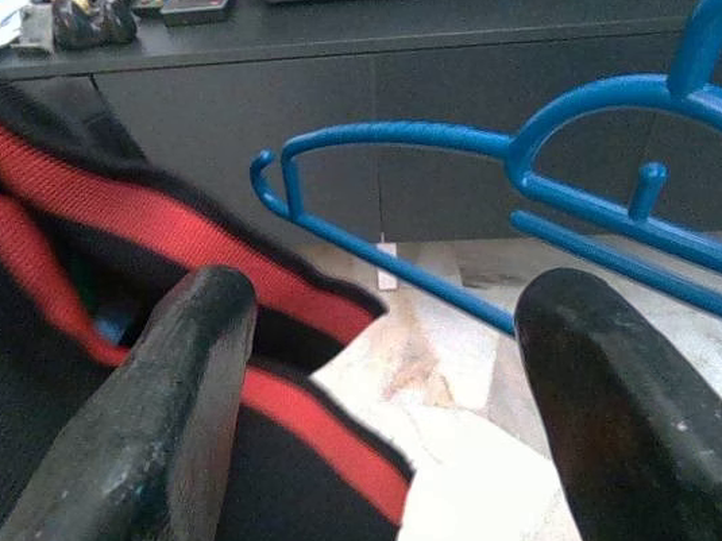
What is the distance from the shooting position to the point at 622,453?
0.217 feet

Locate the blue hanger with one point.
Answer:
(521, 181)

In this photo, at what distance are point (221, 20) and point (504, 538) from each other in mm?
808

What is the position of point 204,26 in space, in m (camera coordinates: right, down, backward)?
(-0.209, -0.325, -0.716)

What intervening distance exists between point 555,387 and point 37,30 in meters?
0.852

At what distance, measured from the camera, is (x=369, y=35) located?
2.146 ft

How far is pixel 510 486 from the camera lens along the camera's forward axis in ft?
2.634

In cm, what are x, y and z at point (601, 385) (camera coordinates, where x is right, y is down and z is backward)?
(3.1, 1.5, -7.1)

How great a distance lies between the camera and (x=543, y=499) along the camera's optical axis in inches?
30.93

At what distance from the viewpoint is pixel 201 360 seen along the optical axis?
0.070m

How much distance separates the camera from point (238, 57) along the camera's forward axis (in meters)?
0.674

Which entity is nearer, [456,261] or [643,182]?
[643,182]

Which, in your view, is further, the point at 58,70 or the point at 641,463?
the point at 58,70

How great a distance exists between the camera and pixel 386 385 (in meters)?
0.941

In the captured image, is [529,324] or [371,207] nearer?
[529,324]

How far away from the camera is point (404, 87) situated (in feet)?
2.292

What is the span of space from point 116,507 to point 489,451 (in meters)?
0.863
